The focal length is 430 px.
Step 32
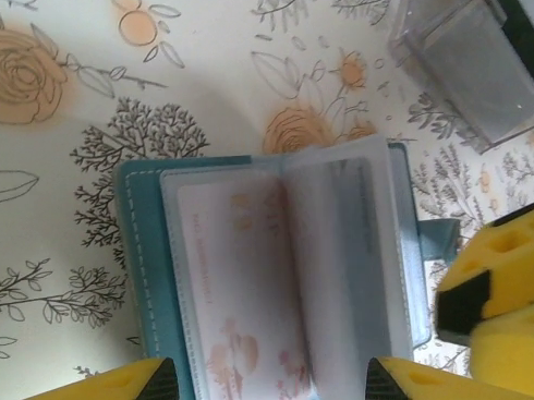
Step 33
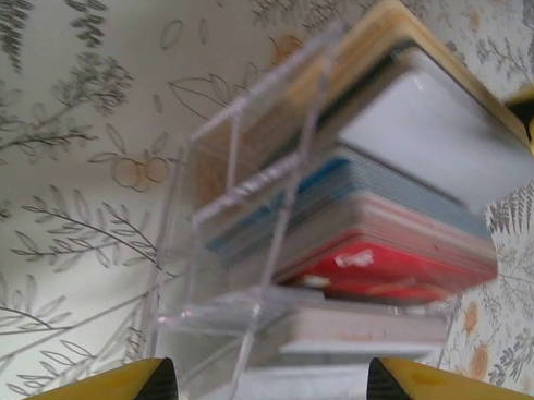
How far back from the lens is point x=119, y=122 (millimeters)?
132 mm
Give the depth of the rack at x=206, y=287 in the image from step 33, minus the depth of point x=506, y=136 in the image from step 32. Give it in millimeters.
-123 mm
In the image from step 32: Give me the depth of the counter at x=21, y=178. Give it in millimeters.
115 mm
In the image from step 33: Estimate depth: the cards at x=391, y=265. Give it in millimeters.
119 mm
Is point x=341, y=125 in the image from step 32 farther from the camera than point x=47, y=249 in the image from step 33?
yes
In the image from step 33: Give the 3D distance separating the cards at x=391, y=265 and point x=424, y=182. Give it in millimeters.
31 mm
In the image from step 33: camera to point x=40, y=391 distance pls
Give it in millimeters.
114 mm
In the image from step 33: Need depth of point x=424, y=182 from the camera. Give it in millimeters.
132 mm
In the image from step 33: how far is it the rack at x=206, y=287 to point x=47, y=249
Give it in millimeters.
48 mm
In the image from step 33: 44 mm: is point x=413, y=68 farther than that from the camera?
yes
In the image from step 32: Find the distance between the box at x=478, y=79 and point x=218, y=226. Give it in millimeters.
187 mm
